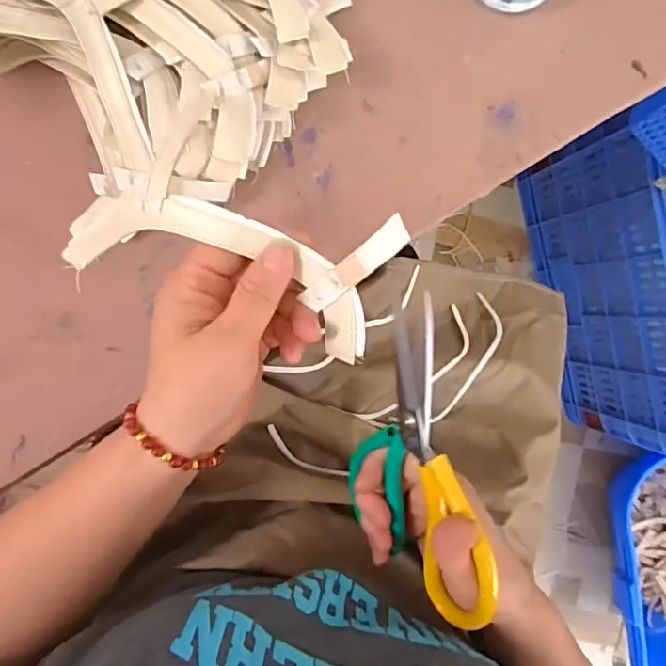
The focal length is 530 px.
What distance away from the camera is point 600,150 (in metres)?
0.849

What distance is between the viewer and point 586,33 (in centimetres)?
39.5

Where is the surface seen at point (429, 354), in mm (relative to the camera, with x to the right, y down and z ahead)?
(49, 11, 267)

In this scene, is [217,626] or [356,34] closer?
[217,626]

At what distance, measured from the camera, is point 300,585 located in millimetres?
286

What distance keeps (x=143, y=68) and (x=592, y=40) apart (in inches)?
12.70

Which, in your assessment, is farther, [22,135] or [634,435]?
[634,435]

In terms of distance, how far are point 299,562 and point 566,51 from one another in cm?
41.8

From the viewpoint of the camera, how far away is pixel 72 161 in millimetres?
349

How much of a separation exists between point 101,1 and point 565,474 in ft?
3.948

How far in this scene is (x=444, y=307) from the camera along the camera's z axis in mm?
493

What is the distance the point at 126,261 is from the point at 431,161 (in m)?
0.221

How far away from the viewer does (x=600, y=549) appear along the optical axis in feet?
3.727

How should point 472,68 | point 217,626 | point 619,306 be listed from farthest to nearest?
1. point 619,306
2. point 472,68
3. point 217,626

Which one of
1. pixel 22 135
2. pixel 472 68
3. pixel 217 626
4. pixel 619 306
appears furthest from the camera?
pixel 619 306

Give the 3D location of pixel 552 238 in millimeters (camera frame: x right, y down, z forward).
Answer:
(441, -190, 1065)

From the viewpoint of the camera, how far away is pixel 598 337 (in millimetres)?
994

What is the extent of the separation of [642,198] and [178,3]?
73.0 centimetres

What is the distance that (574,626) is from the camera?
3.859 feet

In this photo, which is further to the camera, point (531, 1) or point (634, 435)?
point (634, 435)

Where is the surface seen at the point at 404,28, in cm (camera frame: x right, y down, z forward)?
(5.0, -21.4, 37.3)

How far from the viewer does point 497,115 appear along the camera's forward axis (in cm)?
38.4

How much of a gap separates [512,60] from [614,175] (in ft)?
1.816
